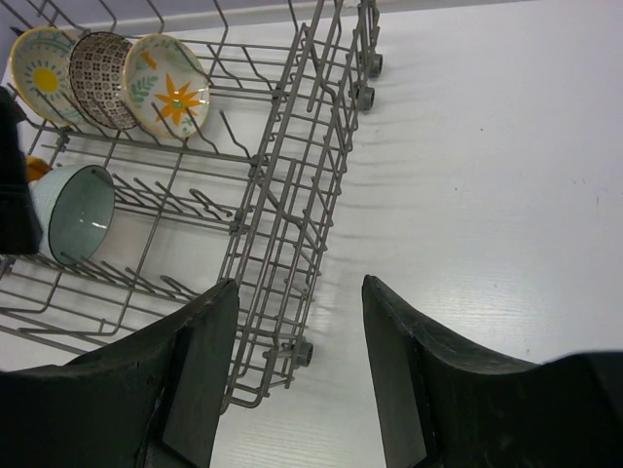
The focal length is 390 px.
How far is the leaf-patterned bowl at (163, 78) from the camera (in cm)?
45.6
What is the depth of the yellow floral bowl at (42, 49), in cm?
47.1
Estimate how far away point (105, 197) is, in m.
0.448
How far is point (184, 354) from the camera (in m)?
0.088
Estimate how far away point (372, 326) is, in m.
0.129
